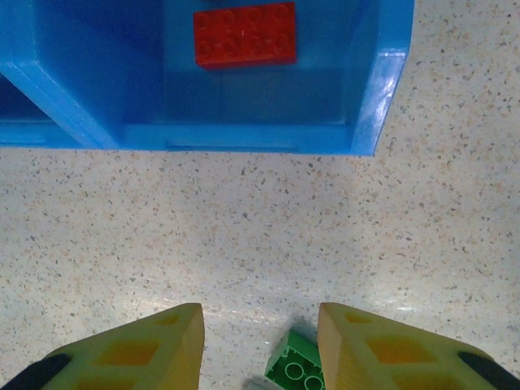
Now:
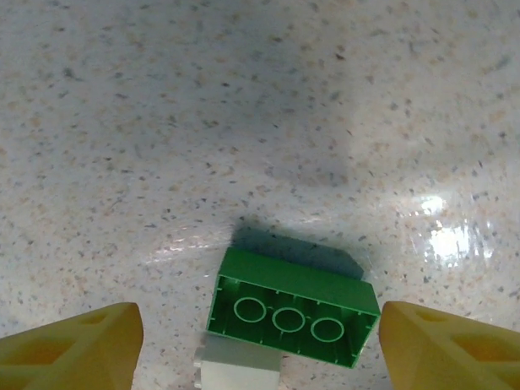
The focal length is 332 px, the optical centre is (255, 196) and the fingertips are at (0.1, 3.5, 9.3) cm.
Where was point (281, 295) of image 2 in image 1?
[315, 367]
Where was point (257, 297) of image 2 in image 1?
[301, 365]
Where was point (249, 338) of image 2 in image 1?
[287, 388]
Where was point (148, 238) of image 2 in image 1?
[243, 309]
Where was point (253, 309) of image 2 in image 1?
[296, 371]
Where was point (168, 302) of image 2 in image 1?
[234, 351]
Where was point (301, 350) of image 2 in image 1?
out of view
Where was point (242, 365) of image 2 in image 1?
out of view
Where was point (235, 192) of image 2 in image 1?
[304, 301]
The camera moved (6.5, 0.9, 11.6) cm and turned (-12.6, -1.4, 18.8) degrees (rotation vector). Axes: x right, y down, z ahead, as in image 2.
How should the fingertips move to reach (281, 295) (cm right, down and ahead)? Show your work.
Match in image 1: (315, 367)
Lens distortion: small
With the camera's turn undone = (315, 367) rotated by (12.6, 1.4, -18.8) degrees = (356, 258)
Parallax in x = 356 - 281 = 75 px
Pixels from centre = 356 - 255 = 101 px
Depth = (focal length × move right - pixels from centre × move ahead) / parallax = (332 × 6.5 - 101 × 11.6) / 75 = (2158 - 1171.6) / 75 = 986.4 / 75 = 13.2 cm
Right of the camera = (x - centre x) × depth / focal length = (281 - 255) × 13.2 / 332 = 1.0 cm
Down from the camera = (y - centre y) × depth / focal length = (295 - 196) × 13.2 / 332 = 3.9 cm
From the fingertips = (right, down, depth) - fingertips = (1.0, 3.9, 13.2) - (0.1, 3.5, 9.3) = (0.9, 0.4, 3.9) cm
Between the fingers? no
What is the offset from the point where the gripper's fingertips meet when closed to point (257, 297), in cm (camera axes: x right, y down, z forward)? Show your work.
Match in image 1: (301, 365)
Lens distortion: small
With the camera's turn undone = (301, 365) rotated by (12.6, 1.4, -18.8) degrees = (343, 260)
Parallax in x = 343 - 257 = 86 px
Pixels from centre = 343 - 255 = 88 px
Depth = (focal length × move right - pixels from centre × move ahead) / parallax = (332 × 6.5 - 88 × 11.6) / 86 = (2158 - 1020.8) / 86 = 1137.2 / 86 = 13.2 cm
Right of the camera = (x - centre x) × depth / focal length = (257 - 255) × 13.2 / 332 = 0.1 cm
Down from the camera = (y - centre y) × depth / focal length = (297 - 196) × 13.2 / 332 = 4.0 cm
From the fingertips = (right, down, depth) - fingertips = (0.1, 4.0, 13.2) - (0.1, 3.5, 9.3) = (0.0, 0.5, 3.9) cm
Between the fingers? no
